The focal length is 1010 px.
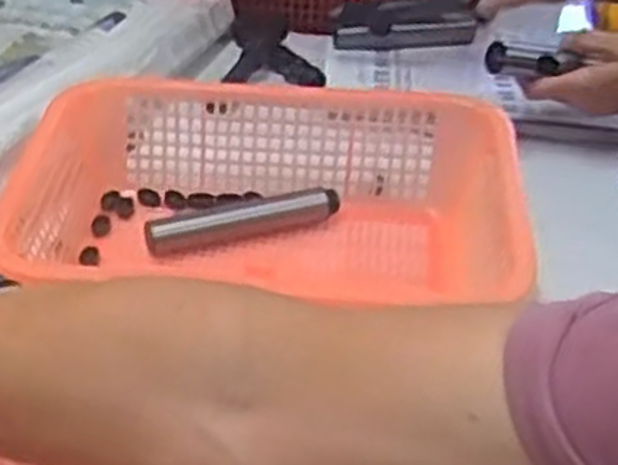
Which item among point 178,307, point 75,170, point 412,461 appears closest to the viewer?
point 412,461

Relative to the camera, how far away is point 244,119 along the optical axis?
2.595 ft

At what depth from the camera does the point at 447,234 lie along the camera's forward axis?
2.532ft

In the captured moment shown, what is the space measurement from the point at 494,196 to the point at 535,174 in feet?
0.505

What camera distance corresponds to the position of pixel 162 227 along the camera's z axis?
0.751m

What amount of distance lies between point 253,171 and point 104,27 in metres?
0.279

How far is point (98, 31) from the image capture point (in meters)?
0.972

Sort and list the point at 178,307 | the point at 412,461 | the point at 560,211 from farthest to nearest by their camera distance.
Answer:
1. the point at 560,211
2. the point at 178,307
3. the point at 412,461

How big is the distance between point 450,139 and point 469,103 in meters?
0.031

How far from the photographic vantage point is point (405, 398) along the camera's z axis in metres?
0.326

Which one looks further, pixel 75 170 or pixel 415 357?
pixel 75 170

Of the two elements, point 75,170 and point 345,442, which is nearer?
point 345,442

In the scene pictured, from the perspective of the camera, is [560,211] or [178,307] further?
[560,211]

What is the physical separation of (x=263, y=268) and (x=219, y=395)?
1.234 feet

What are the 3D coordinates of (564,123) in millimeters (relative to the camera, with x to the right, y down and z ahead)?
(214, -91, 908)

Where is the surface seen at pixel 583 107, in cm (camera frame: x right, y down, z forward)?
(22.1, -10.0, 87.9)

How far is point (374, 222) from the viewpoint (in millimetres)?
783

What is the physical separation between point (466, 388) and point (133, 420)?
0.131 metres

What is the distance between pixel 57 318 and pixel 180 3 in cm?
67.9

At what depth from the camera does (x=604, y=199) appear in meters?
0.902

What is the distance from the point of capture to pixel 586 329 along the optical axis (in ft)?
1.023

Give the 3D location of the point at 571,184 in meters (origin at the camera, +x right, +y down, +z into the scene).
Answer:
(0.218, -0.038, 0.899)

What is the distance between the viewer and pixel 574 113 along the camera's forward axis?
0.903 metres
